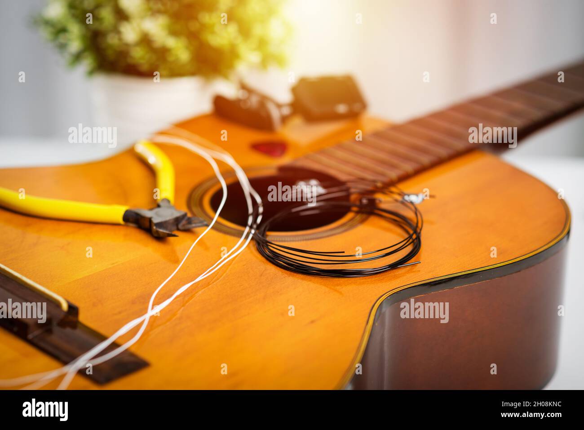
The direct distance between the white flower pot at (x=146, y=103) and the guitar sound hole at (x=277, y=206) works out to 364 mm.
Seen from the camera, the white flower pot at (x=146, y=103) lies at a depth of 940 mm.
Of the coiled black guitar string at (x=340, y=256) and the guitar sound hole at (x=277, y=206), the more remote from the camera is the guitar sound hole.
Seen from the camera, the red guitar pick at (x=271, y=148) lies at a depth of 704 mm.
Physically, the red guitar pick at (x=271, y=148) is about 28 mm in length.
